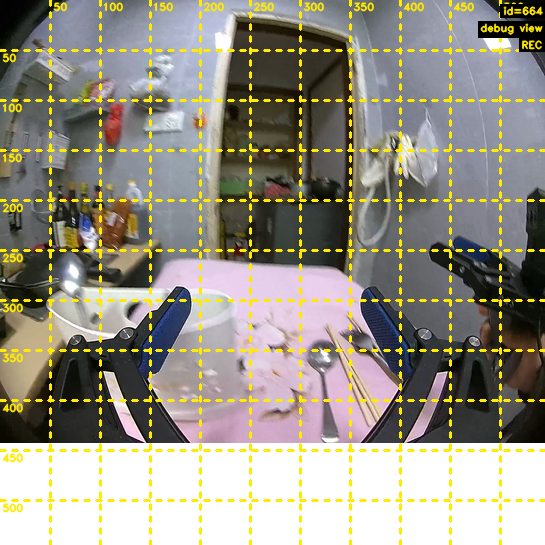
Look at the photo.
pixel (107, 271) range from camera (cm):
31.1
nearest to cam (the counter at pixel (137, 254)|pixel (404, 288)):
counter at pixel (137, 254)
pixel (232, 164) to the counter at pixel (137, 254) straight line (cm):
167.3
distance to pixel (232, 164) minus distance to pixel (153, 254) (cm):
128.1
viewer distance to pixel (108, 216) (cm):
64.3
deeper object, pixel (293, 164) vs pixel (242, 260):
pixel (293, 164)
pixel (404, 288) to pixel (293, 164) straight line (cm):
168.9
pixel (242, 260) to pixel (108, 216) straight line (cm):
129.7
